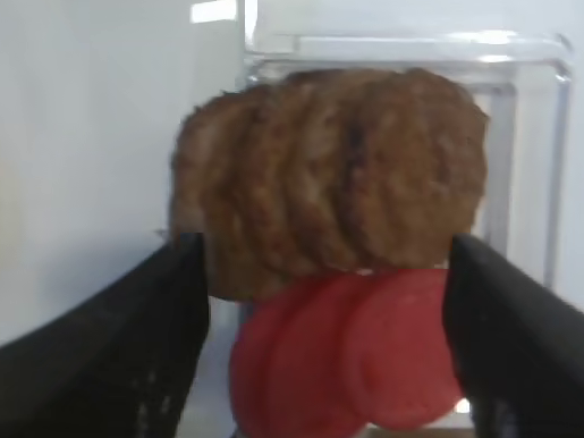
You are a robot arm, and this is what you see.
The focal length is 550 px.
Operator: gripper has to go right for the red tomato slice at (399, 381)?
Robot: Yes.
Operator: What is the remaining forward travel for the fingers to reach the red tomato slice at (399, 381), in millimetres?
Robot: Something like 90 mm.
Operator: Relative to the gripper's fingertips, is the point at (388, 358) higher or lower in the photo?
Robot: In the photo, the point at (388, 358) appears lower than the gripper's fingertips.
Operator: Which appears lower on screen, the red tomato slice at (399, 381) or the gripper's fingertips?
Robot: In the photo, the red tomato slice at (399, 381) appears lower than the gripper's fingertips.
